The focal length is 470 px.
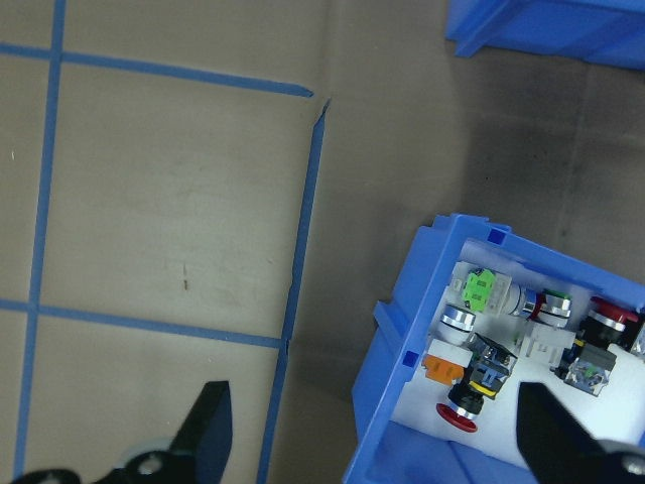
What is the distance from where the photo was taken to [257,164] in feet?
1.415

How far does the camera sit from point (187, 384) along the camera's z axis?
0.454 meters

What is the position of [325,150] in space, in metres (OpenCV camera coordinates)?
(-0.002, -0.085, 0.431)

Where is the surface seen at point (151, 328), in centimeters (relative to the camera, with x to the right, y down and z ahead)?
(-16.8, 8.2, 44.7)

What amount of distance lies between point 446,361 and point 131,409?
1.004 feet

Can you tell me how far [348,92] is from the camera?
1.396 ft

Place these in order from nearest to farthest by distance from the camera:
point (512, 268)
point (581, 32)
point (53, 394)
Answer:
point (581, 32), point (512, 268), point (53, 394)

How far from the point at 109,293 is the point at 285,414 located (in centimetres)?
20.6

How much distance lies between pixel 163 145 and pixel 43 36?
5.56 inches

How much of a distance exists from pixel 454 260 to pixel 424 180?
14.8cm

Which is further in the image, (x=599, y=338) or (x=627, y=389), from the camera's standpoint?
(x=627, y=389)

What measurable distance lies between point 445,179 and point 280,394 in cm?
26.1

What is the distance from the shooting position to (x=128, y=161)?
1.408 feet

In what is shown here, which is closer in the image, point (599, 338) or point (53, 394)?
point (599, 338)

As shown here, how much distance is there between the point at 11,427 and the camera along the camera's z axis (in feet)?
1.497

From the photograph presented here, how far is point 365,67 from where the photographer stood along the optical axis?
0.423 m

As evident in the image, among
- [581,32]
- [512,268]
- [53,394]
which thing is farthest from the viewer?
[53,394]

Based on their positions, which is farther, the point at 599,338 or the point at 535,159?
the point at 535,159

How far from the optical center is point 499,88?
427 millimetres

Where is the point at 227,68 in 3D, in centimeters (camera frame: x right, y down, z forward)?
(-9.0, -15.7, 42.1)

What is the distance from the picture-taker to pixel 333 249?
44.2cm

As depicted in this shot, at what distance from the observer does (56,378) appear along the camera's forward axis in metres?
0.452

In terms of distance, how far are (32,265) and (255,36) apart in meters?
0.297
